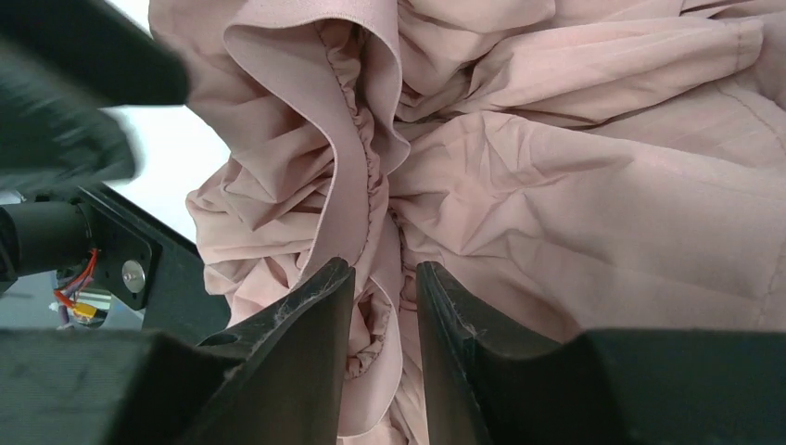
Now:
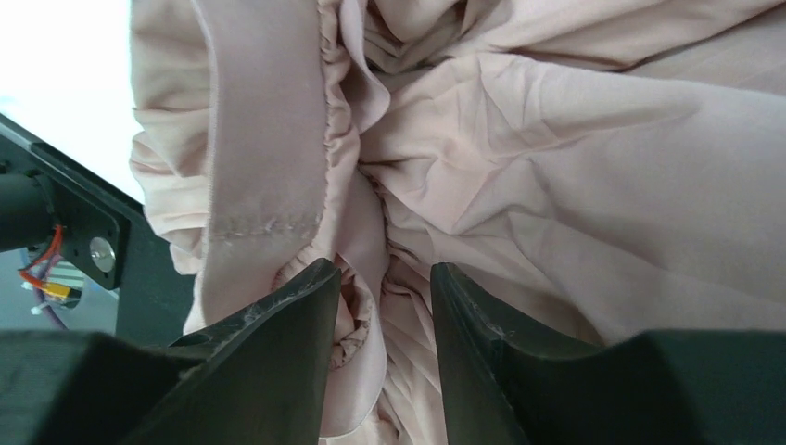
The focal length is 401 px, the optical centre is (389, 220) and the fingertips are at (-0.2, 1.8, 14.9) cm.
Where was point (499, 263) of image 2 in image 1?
[499, 278]
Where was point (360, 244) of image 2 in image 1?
[382, 262]
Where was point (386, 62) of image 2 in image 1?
[404, 112]
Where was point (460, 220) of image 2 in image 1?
[467, 243]
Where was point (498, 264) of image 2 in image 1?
[498, 279]
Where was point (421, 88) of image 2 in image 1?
[435, 138]
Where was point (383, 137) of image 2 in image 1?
[402, 176]
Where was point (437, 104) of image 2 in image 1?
[448, 150]
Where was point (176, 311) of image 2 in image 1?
[199, 330]
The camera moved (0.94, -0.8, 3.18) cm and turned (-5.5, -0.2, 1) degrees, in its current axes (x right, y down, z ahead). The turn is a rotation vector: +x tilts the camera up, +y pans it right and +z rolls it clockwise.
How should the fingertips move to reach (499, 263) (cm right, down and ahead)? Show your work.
In image 1: (499, 278)
Lens distortion: small
With the camera's turn undone = (499, 278) rotated by (5.5, 0.2, -1) degrees = (500, 237)
Shift in y = 237 - 263 = -26 px
Pixels from centre = 237 - 220 = 17 px
Depth = (focal length * move down - pixels from centre * move ahead) / shift = (401 * (-0.8) - 17 * 3.18) / (-26) = (-320.8 - 54.06) / (-26) = -374.86 / (-26) = 14.4 cm
Right of the camera = (x - centre x) * depth / focal length = (499 - 389) * 14.4 / 401 = 4.0 cm
Down from the camera = (y - centre y) * depth / focal length = (263 - 220) * 14.4 / 401 = 1.5 cm
Offset = (right, down, depth) - fingertips = (4.0, 1.5, 14.4) - (-0.2, 1.8, 14.9) = (4.2, -0.3, -0.5) cm
Would the fingertips close on that exact spot? maybe
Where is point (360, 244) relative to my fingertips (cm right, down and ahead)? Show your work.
In image 1: (382, 262)
Lens distortion: small
With the camera's turn undone = (382, 262) rotated by (5.5, 0.2, -1) degrees = (384, 223)
Shift in x = 384 - 360 = 24 px
Pixels from centre = 384 - 389 = -5 px
Depth = (focal length * move right - pixels from centre * move ahead) / shift = (401 * 0.94 - (-5) * 3.18) / 24 = (376.94 - (-15.9)) / 24 = 392.84 / 24 = 16.4 cm
Right of the camera = (x - centre x) * depth / focal length = (360 - 389) * 16.4 / 401 = -1.2 cm
Down from the camera = (y - centre y) * depth / focal length = (244 - 220) * 16.4 / 401 = 1.0 cm
Offset = (right, down, depth) - fingertips = (-1.2, 1.0, 16.4) - (-0.2, 1.8, 14.9) = (-1.0, -0.8, 1.5) cm
Would the fingertips close on that exact spot? no
